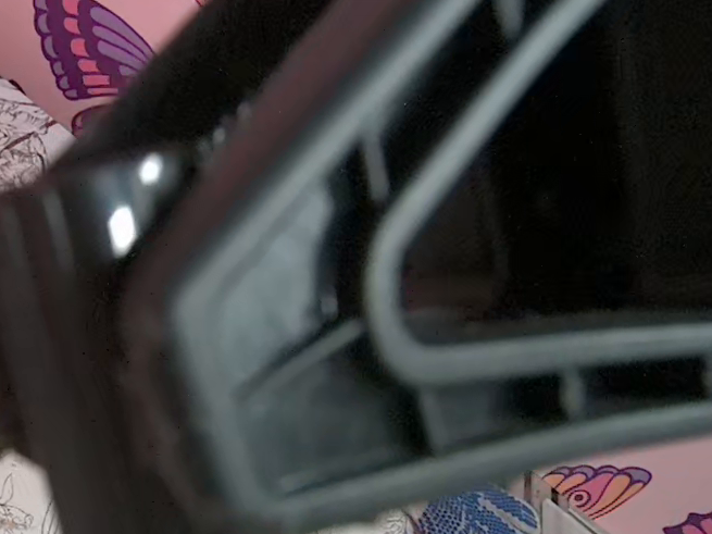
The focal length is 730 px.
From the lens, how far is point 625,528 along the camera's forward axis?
731mm

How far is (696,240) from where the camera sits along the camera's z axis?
7.9cm

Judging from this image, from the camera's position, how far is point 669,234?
0.262 feet

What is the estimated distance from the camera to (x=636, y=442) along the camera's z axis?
0.202ft

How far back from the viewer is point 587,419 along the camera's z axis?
5.8 centimetres
